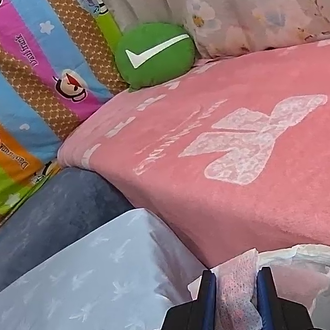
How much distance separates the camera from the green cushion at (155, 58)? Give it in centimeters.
127.3 centimeters

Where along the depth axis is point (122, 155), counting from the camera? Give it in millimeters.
787 millimeters

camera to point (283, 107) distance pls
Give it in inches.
22.4 inches

